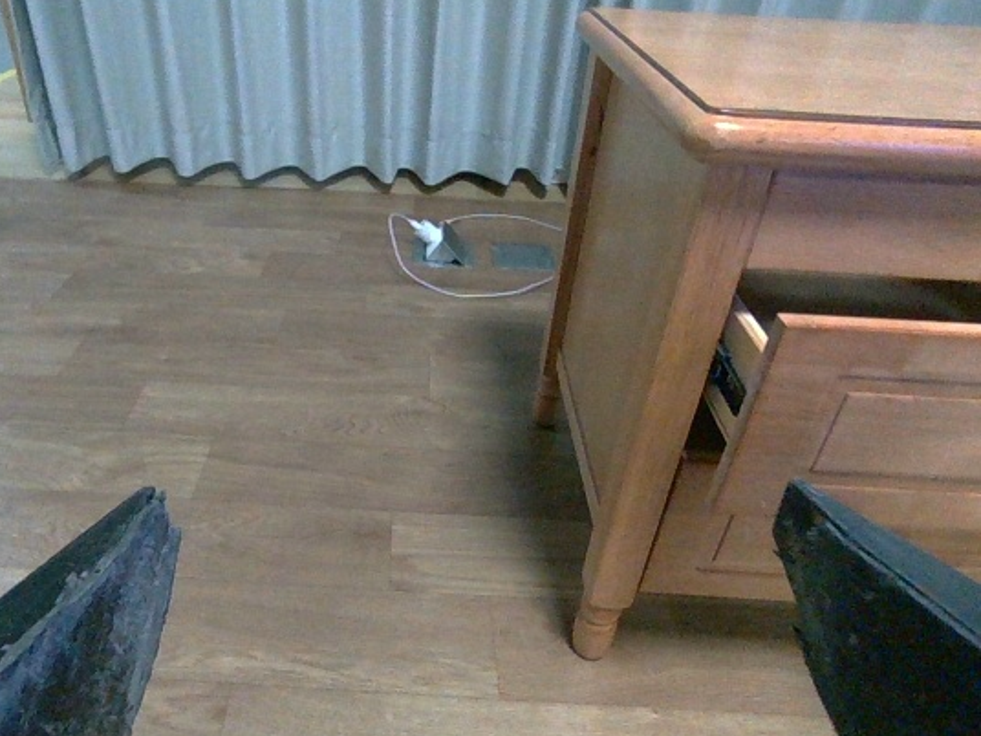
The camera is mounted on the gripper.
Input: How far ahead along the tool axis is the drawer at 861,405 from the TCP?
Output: 0.271 meters
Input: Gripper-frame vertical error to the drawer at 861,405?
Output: 0.158 meters down
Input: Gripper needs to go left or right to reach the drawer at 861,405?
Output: right
